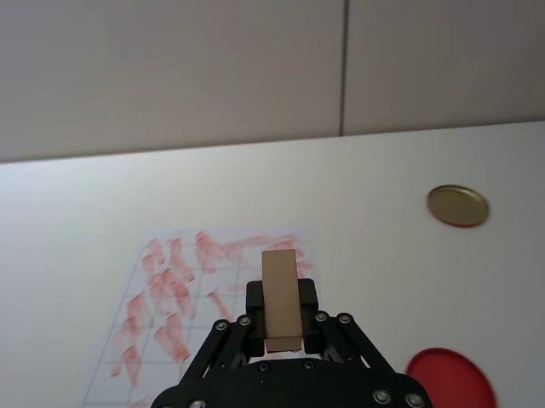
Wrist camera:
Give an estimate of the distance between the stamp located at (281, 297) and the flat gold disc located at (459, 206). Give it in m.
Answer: 0.309 metres
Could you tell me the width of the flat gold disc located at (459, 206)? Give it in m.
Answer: 0.067 metres
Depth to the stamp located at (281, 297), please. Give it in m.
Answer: 0.162 metres
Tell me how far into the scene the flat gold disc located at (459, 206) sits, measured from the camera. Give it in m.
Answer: 0.383 metres
